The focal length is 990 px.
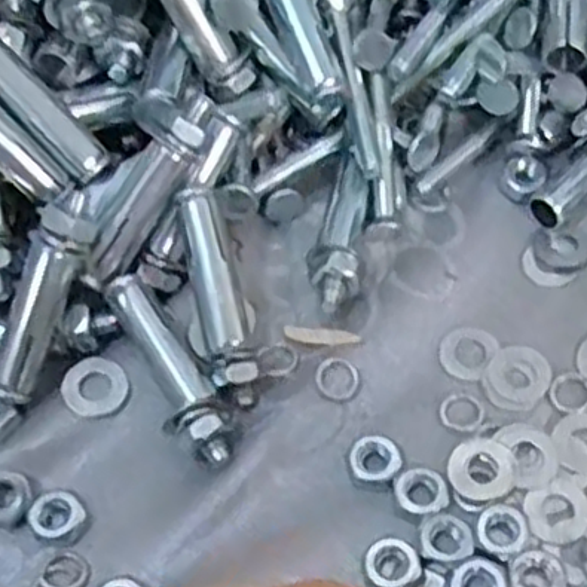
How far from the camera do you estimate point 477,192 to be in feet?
0.948

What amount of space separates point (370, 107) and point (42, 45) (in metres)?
0.091

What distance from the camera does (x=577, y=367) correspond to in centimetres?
25.6

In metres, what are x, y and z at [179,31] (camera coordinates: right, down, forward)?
(-0.031, -0.071, 0.279)

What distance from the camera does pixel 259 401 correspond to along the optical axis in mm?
257

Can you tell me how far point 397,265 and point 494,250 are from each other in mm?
28

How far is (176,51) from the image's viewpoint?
0.278 m

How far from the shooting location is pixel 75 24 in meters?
0.270

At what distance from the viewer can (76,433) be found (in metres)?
0.253

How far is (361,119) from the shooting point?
0.918 ft

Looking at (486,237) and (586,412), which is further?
(486,237)

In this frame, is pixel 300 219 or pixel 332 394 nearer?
pixel 332 394

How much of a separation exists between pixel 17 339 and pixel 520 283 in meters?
0.134

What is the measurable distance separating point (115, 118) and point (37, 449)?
97 millimetres

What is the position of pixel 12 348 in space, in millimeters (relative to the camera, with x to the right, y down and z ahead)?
(-70, 14, 252)

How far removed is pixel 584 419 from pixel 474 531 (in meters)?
0.045

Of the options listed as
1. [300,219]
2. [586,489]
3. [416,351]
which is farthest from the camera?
[300,219]

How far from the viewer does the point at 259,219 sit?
28.6cm

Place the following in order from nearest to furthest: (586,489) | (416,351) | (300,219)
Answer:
(586,489) → (416,351) → (300,219)

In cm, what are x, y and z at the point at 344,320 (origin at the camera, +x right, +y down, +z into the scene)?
(1.4, 0.7, 26.9)

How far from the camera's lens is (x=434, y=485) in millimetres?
236

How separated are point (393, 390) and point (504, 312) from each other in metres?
0.039

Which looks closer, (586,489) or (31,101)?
(586,489)
